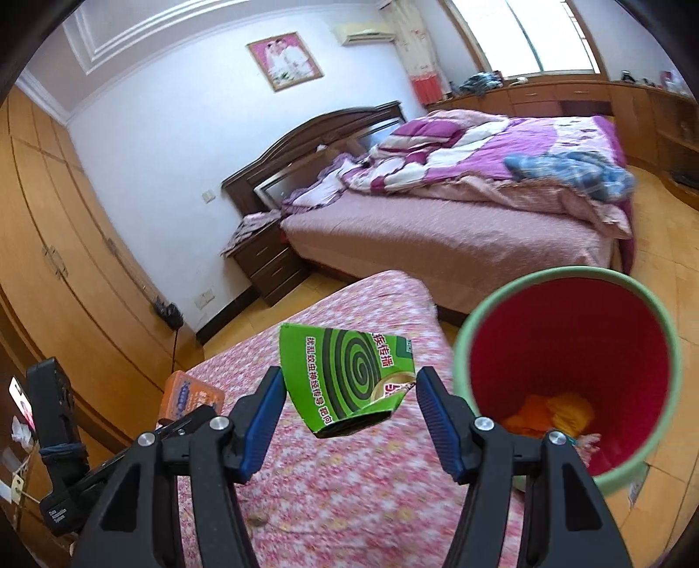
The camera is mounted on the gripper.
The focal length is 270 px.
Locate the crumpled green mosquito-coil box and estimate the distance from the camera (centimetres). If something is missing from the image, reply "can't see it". (349, 372), 11.8 centimetres
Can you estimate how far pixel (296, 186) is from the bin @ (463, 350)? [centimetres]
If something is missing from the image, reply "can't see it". That's roughly 214.2 centimetres.
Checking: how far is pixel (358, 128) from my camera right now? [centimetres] Maybe 226.5 centimetres.
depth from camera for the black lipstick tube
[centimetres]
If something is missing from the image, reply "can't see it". can't see it
